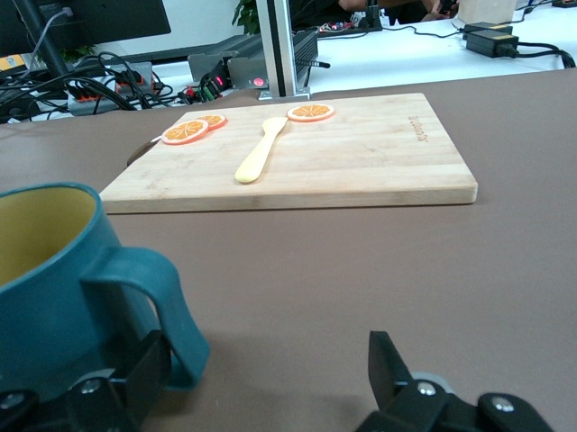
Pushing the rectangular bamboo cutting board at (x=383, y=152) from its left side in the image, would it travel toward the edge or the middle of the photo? the edge
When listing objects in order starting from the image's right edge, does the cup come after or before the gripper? after
